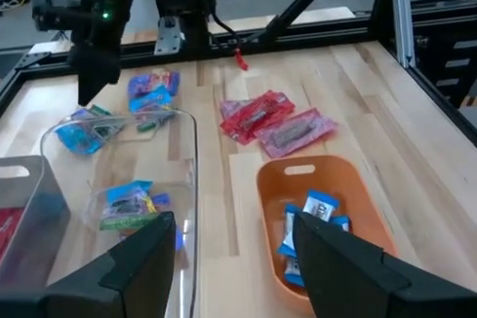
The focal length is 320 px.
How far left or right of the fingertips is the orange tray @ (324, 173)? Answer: 0.120 m right
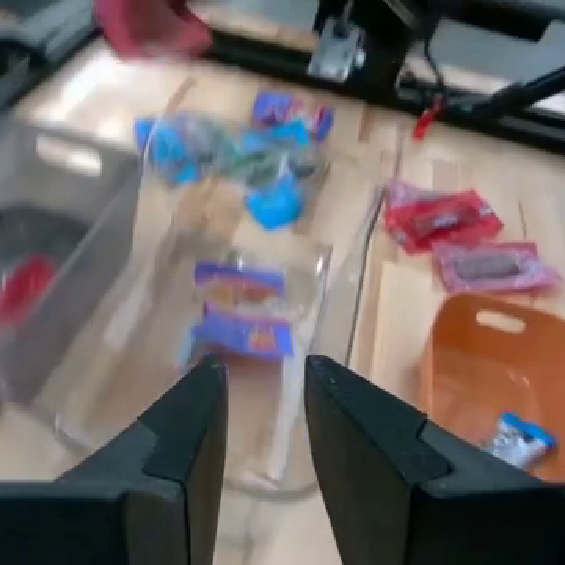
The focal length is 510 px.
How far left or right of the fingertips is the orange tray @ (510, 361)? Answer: 0.203 m right
